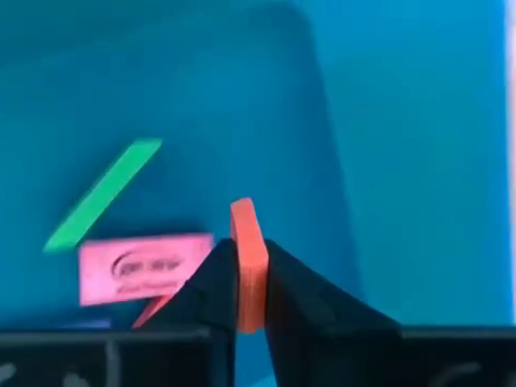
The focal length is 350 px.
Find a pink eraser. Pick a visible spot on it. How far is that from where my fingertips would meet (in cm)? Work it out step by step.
Where the fingertips would meet: at (247, 257), depth: about 11.0 cm
Pink eraser: at (134, 268), depth: about 12.6 cm
Ahead = object depth - fingertip depth = 12.6 - 11.0 = 1.6 cm
Right of the fingertips: about -3.9 cm
Down from the fingertips: about 0.7 cm
Total distance = sqrt(ahead^2 + right^2 + down^2) = sqrt(1.6^2 + (-3.9)^2 + 0.7^2) = 4.3 cm
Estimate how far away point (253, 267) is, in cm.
8.7
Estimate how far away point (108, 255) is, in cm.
12.3
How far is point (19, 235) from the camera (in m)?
0.125
